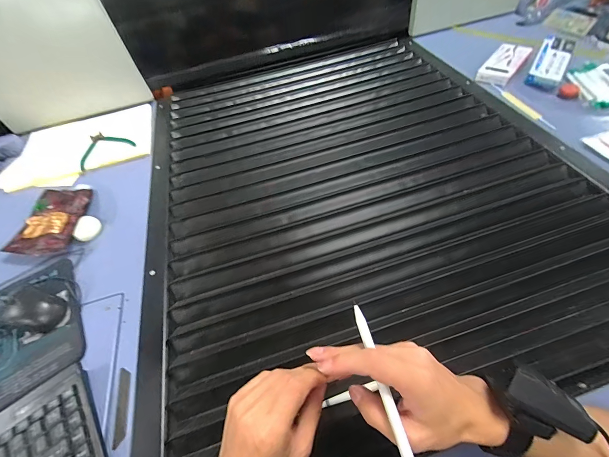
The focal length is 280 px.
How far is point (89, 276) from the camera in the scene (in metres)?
0.47

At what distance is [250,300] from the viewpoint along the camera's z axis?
43.7 centimetres

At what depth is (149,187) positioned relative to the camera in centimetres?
59.7

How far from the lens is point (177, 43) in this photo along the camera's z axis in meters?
1.49

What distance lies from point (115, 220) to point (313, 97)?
1.859 ft

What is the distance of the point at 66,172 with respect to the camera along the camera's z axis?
63.7 cm

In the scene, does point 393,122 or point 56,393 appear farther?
point 393,122

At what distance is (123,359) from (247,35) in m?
1.61

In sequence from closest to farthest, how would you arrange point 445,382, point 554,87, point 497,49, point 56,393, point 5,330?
point 445,382
point 56,393
point 5,330
point 554,87
point 497,49

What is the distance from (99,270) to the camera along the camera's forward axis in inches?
18.84

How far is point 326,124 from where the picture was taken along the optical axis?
0.69 meters

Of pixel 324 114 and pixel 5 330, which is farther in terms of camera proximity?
pixel 324 114

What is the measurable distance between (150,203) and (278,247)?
28.7 cm

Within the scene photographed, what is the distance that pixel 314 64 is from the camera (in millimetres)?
833

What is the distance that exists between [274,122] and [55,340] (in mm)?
584

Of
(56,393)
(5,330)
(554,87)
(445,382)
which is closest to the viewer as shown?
(445,382)

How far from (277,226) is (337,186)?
0.15 metres

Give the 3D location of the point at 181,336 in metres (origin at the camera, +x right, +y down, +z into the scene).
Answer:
(-0.174, 0.153, 0.404)

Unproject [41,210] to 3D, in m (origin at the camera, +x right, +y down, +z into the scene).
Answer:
(-0.521, -0.035, 0.564)

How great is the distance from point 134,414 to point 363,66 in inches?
36.01

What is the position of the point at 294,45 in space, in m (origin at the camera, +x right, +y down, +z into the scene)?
(-0.029, -0.521, 0.812)

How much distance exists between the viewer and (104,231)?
55.2cm

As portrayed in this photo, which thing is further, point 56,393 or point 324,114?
point 324,114
